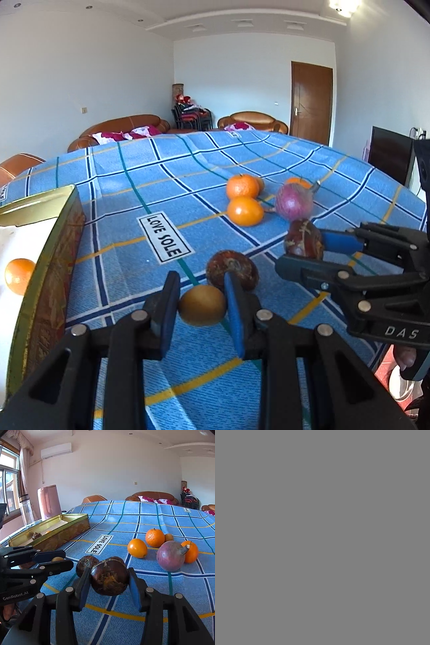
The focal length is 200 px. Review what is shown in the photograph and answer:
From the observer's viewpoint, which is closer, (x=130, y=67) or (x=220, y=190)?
(x=220, y=190)

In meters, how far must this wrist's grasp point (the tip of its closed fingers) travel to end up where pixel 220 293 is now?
0.03

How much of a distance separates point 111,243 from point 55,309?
0.11 metres

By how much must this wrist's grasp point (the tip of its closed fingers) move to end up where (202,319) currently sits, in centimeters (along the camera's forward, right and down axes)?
(-3.3, 0.3, 1.2)

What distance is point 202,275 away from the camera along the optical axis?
0.17 meters

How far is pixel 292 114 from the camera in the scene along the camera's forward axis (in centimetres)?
363.4

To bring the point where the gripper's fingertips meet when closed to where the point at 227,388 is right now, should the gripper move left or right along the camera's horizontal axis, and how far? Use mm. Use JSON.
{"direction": "right", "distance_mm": 18}

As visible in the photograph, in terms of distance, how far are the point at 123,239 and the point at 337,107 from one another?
15.092 ft

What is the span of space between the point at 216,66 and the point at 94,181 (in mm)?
4472

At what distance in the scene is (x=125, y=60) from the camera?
2.47m

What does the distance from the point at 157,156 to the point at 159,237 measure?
10.54 inches

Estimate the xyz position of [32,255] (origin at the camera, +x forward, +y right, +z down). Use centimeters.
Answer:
(16.6, -22.0, 4.6)

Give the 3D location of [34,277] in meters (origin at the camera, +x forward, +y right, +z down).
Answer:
(0.091, -0.121, 0.041)

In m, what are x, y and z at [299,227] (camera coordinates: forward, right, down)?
(0.137, 0.061, 0.009)

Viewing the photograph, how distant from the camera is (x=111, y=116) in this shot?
2.62m

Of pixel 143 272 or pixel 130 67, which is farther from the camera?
pixel 130 67

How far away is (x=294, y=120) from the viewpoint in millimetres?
3685

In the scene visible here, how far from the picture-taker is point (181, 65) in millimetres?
3679

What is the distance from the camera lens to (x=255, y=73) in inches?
133.10

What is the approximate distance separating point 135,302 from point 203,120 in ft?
13.82

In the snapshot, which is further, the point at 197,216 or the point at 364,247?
the point at 197,216

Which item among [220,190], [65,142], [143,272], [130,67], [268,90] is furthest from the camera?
[268,90]

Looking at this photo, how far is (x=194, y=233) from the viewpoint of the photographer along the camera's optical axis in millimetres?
222

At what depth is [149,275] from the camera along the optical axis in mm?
165

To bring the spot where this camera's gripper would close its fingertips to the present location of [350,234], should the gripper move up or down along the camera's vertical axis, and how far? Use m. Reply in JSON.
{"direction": "up", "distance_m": 0.028}

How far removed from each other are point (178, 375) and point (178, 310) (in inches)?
1.81

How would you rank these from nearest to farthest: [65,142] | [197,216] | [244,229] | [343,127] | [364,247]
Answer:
[364,247] < [244,229] < [197,216] < [65,142] < [343,127]
